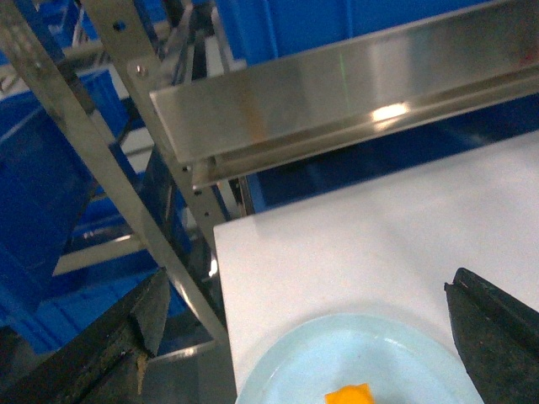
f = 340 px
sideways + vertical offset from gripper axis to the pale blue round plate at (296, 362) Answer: right by 0.4in, down by 6.9in
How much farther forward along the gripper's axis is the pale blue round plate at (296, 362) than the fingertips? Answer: 4.0in
